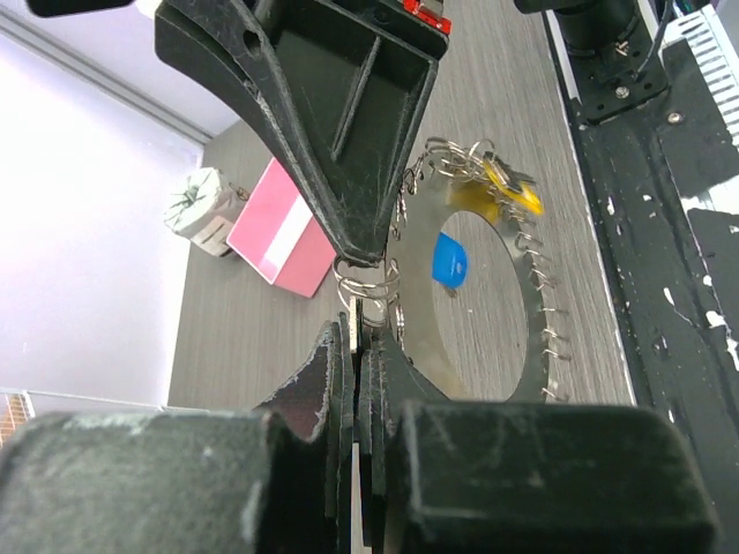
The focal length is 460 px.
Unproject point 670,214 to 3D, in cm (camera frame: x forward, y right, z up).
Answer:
(36.9, 24.6, 5.4)

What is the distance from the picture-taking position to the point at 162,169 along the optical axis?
2.968 ft

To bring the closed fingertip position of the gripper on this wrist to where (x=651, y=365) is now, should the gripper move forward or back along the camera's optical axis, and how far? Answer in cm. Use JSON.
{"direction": "forward", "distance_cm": 19.7}

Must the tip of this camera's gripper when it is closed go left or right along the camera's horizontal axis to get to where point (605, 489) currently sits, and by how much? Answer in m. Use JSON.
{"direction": "right", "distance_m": 0.020}

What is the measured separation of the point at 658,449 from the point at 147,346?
0.863 metres

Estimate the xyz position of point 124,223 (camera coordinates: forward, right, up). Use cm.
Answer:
(81.2, -44.5, 10.1)

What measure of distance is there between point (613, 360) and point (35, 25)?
0.964 metres

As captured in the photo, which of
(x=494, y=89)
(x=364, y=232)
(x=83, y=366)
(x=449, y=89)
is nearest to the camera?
(x=364, y=232)

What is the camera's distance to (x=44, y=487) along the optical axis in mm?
31

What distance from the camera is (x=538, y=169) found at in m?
0.457

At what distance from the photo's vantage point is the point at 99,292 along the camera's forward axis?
74.8cm

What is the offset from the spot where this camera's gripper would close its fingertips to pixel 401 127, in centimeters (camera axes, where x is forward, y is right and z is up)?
(1.4, 1.4, 7.3)

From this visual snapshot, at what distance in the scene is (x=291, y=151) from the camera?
152 mm

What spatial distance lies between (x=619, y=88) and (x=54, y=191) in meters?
0.814

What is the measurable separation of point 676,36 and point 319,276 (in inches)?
17.79

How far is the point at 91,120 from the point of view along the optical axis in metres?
0.814

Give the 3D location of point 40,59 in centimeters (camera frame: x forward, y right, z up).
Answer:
(76.9, -56.5, 37.7)

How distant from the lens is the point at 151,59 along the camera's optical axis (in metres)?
0.800

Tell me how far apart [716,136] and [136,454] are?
46.4cm

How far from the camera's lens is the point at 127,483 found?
3.1 cm

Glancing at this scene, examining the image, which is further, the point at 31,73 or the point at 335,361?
the point at 31,73

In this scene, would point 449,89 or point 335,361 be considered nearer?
point 335,361

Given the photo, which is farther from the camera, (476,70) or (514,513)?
(476,70)

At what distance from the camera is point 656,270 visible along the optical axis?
364 mm

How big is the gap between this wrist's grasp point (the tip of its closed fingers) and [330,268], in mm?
464

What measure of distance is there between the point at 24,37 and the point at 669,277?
97.3 centimetres

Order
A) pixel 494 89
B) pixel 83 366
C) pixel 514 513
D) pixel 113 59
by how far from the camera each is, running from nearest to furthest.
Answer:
1. pixel 514 513
2. pixel 494 89
3. pixel 83 366
4. pixel 113 59
